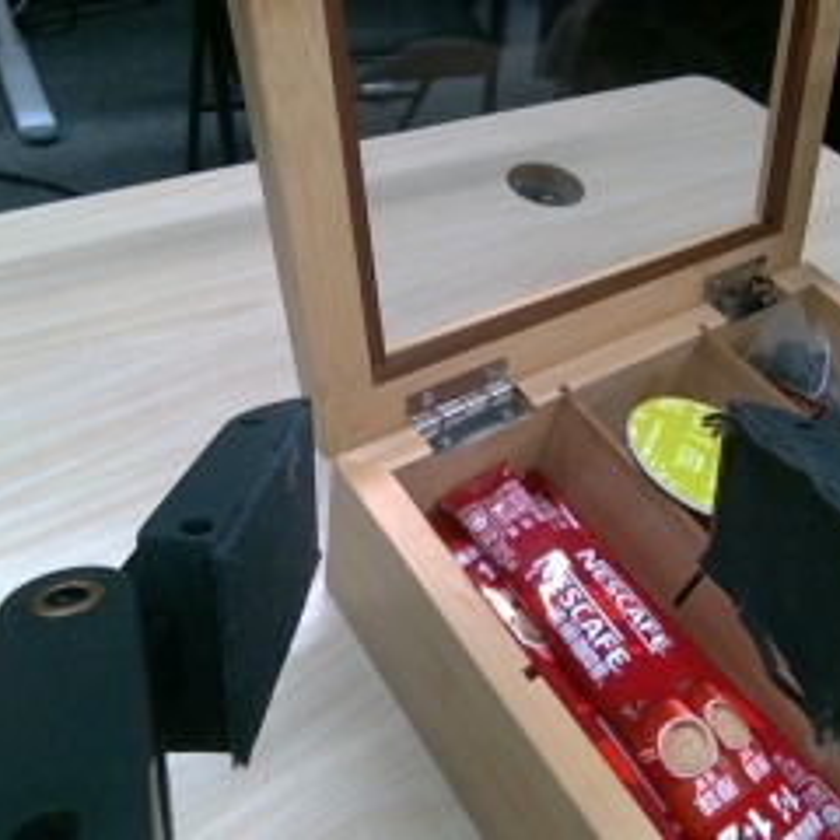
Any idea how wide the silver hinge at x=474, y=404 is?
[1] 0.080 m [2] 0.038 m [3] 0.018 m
[3] 0.018 m
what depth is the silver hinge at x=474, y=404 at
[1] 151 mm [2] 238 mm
[2] 238 mm
